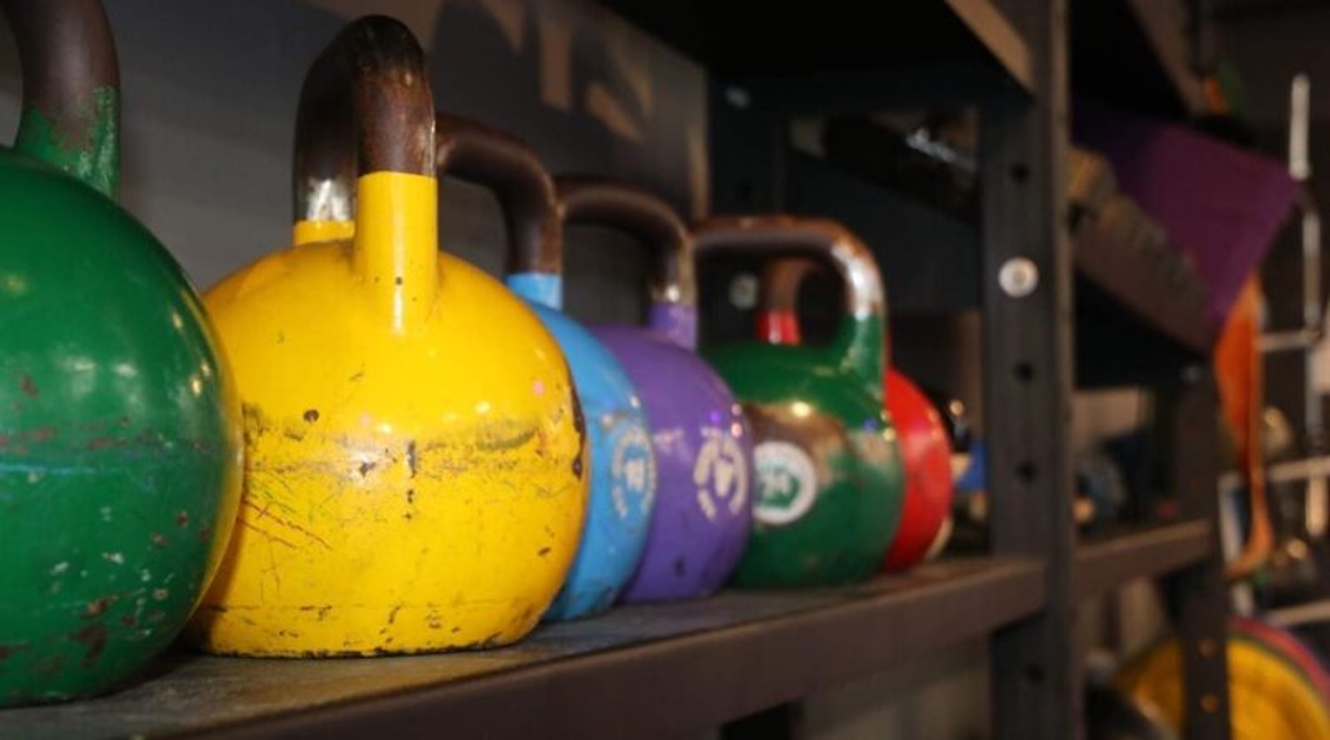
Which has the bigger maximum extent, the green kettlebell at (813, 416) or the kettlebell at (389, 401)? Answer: kettlebell
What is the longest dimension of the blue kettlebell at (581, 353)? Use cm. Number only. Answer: 28
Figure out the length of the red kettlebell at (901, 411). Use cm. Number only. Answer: 23
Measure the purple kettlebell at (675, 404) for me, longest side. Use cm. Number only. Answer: 26
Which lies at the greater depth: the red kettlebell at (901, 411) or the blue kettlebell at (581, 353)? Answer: red kettlebell
